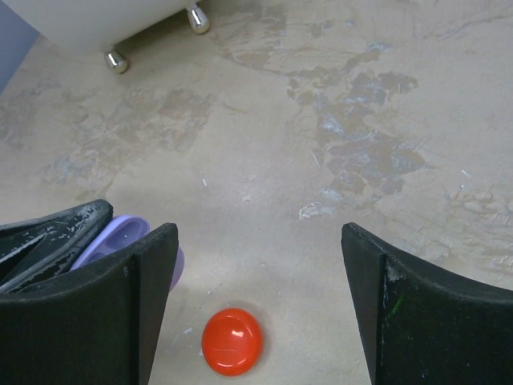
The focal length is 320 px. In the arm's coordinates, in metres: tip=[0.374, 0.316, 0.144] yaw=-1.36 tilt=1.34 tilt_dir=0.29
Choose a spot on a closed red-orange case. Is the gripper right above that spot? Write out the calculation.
Closed red-orange case: at (232, 342)
Where the gripper would land: (306, 279)
Error right in the picture ~ -0.056 m
Error up in the picture ~ -0.048 m
Picture right, in the arm's axes = (cos(yaw), sin(yaw)) = (cos(-1.36), sin(-1.36)) = (0.209, -0.978)
Picture up, in the arm's axes = (-sin(yaw), cos(yaw)) = (0.978, 0.209)
Move = error right * picture right + error up * picture up = -0.056 * (0.209, -0.978) + (-0.048) * (0.978, 0.209) = (-0.059, 0.045) m
Target = tip + move = (0.374, 0.316) + (-0.059, 0.045) = (0.315, 0.361) m
Distance to move = sqrt((-0.059)**2 + 0.045**2) = 0.074 m
Lined up (within 0.02 m)? 0.074 >= 0.02, so no
